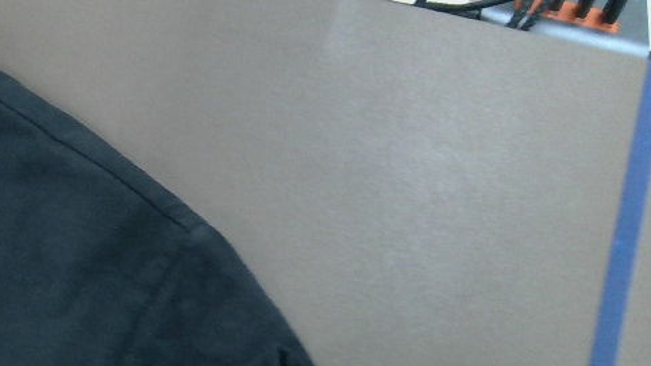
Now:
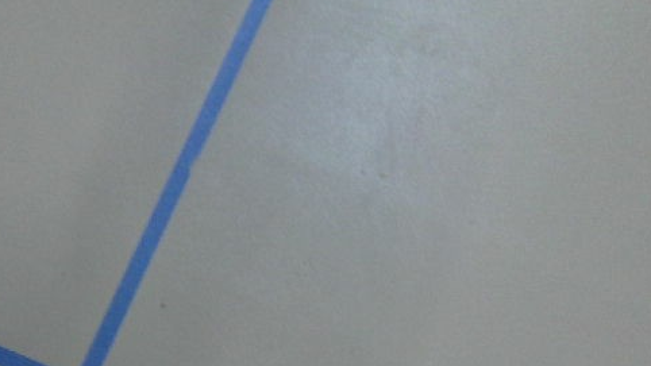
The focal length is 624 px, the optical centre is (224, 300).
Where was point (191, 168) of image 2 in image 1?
out of view
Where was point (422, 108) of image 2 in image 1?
out of view
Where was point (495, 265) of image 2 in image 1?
out of view
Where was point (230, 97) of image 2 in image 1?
out of view
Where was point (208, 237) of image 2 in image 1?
out of view
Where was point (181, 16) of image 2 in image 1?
out of view
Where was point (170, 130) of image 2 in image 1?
out of view
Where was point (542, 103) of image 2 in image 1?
out of view
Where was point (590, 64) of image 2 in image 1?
out of view
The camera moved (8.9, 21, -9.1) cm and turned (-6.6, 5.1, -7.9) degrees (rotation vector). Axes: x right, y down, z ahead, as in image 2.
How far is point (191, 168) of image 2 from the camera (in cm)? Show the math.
Match in image 1: out of view, so can't triangulate
Depth ≈ 33.5 cm
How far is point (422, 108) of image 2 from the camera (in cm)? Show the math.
Match in image 1: out of view, so can't triangulate
Depth ≈ 34.5 cm
